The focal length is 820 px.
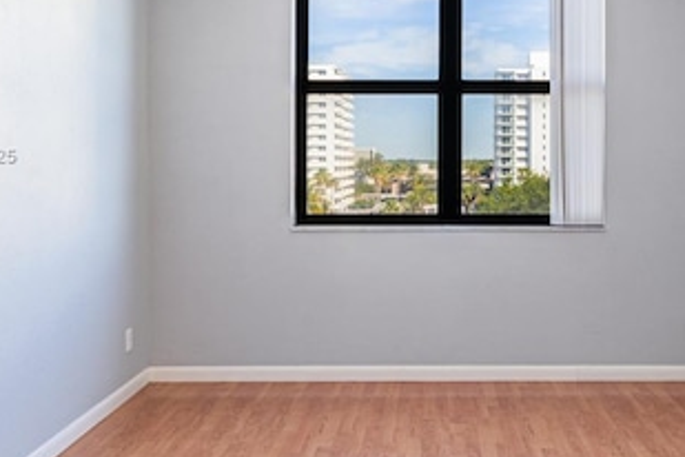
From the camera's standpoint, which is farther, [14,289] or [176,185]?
[176,185]

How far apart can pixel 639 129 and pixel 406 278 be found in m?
1.63

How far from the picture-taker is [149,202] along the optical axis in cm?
496

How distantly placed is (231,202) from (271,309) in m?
0.66

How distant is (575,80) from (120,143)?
2.57m

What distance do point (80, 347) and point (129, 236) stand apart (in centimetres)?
78

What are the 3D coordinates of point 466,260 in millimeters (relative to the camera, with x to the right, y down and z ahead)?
(737, 187, 4821)

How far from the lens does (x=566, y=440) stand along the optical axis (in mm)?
3790

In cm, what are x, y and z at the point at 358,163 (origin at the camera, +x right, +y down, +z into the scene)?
(10, -40, 497)

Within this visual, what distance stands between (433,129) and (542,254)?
983mm

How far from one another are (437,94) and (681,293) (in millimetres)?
1864

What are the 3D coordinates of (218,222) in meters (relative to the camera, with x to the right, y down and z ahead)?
(-0.71, -0.04, 4.94)

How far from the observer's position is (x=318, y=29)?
16.2ft

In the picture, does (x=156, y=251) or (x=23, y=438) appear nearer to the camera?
(x=23, y=438)

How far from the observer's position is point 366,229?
486 centimetres

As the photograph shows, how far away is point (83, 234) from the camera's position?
4.08 meters

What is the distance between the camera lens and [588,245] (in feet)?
15.5

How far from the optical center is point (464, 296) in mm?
4825

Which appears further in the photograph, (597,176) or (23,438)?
(597,176)

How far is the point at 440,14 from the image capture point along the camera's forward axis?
4.84 meters

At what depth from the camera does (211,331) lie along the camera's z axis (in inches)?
197
